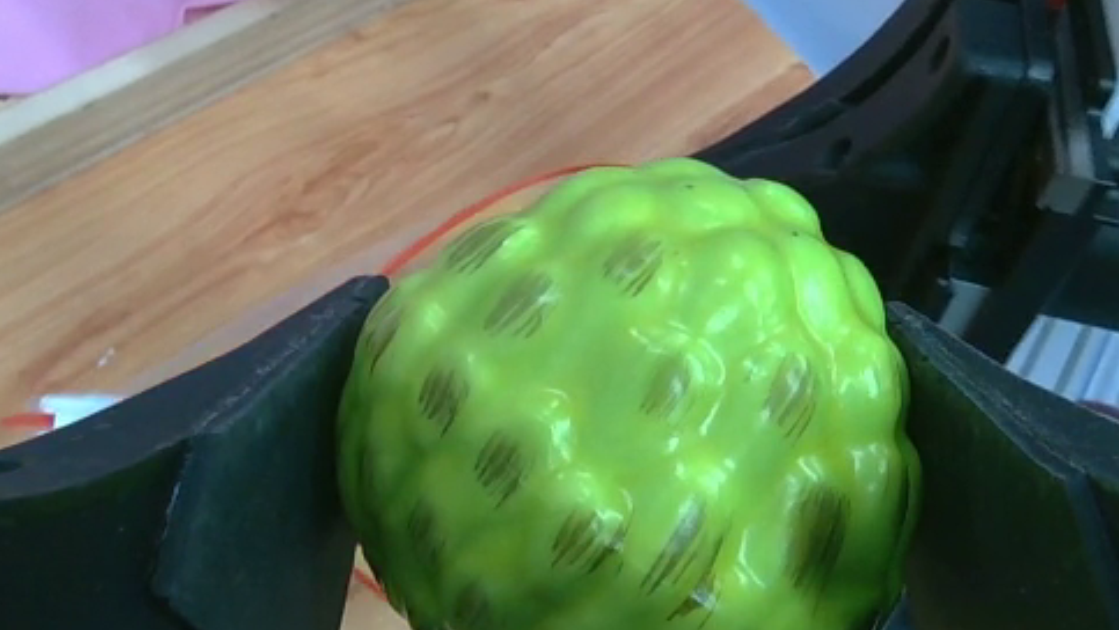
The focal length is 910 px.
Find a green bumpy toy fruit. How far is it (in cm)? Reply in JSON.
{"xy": [631, 466], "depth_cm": 9.7}
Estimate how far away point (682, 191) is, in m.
0.12
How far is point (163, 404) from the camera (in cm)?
9.3
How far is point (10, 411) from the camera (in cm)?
37.7
